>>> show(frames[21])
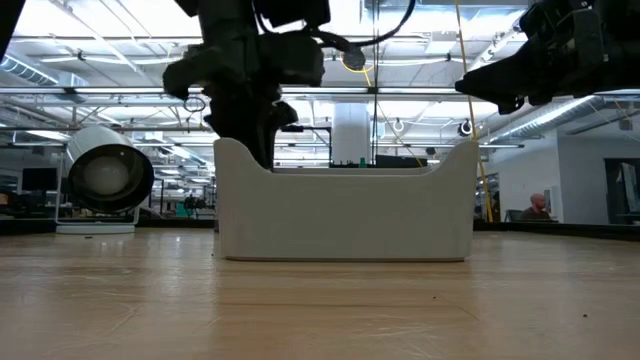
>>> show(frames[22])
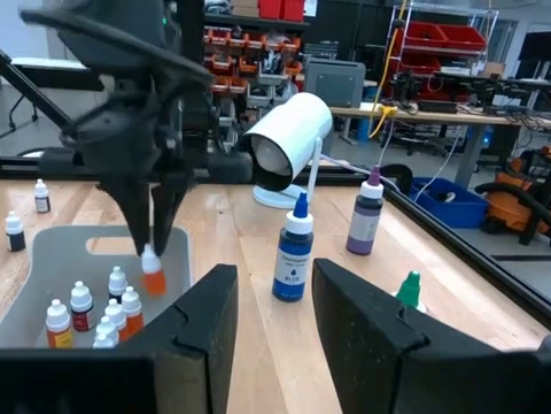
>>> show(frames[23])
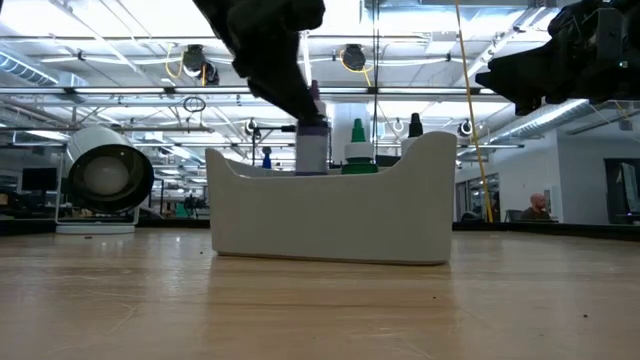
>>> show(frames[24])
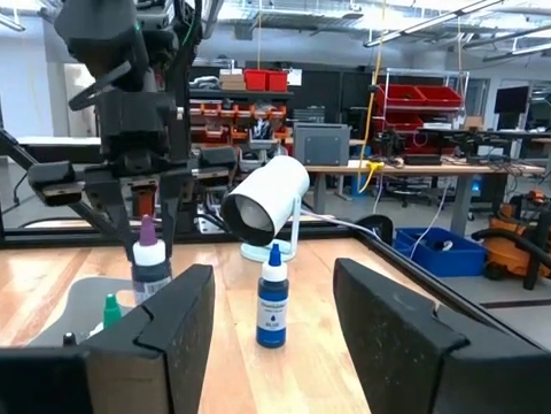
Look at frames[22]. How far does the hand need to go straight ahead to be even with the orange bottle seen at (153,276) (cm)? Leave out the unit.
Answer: 20.4
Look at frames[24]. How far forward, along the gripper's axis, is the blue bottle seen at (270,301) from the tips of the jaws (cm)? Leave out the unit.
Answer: 23.5
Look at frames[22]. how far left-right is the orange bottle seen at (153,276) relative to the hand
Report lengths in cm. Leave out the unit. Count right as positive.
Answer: -9.1
